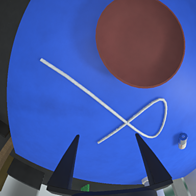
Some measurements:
Which gripper-frame move puts the fingers right at the bowl at x=140, y=42? (in inches) Roughly is fine.
Right by 2 in, up by 5 in and forward by 2 in
In the wrist camera image, what side-to-side and up-down translation aligns the tool tip with the battery at x=182, y=140? (in inches) Roughly is fine.
Right by 8 in and down by 3 in
Along the approach axis only, how far from the fingertips to the battery at x=182, y=140? (in inches) Roughly is fine.
Roughly 1 in
